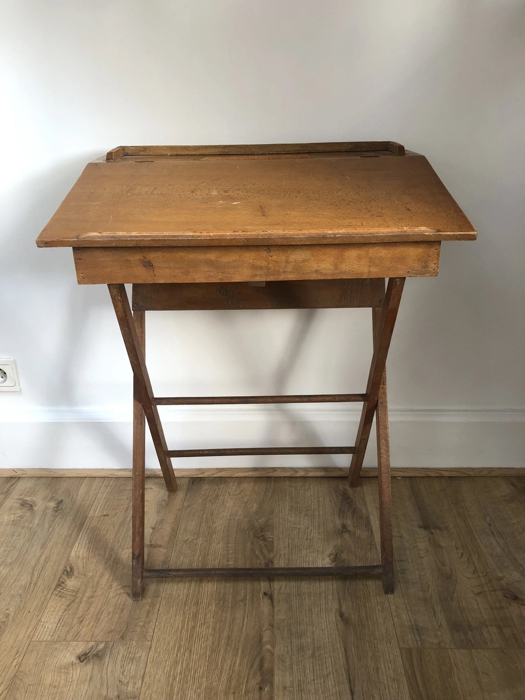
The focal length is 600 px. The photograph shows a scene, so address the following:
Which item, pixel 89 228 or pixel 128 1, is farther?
pixel 128 1

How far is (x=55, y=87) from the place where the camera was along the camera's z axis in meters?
1.64

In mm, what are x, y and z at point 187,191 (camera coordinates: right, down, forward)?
(-164, -347, 1312)

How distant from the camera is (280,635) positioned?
1502mm

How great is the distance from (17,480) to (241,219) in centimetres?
142

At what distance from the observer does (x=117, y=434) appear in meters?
2.09

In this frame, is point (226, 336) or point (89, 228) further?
point (226, 336)

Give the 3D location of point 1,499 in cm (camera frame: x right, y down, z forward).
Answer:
(-88, 50, 201)

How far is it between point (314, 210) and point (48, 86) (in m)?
0.91

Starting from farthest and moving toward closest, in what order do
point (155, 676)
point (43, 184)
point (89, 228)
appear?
point (43, 184), point (155, 676), point (89, 228)

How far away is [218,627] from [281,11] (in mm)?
1589

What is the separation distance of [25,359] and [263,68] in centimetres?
119

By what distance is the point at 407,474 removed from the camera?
6.84 feet

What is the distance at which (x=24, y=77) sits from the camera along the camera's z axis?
163cm

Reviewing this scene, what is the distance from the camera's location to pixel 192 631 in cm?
152

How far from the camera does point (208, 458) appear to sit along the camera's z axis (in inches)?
82.1

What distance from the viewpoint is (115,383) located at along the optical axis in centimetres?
203

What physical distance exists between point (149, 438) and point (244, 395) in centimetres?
39

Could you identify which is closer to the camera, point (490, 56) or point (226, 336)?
point (490, 56)

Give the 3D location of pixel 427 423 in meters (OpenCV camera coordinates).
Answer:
(0.56, 0.25, 2.04)

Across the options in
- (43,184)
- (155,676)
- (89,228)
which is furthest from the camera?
(43,184)

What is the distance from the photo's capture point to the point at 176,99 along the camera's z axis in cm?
164

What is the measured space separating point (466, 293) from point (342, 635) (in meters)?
1.06
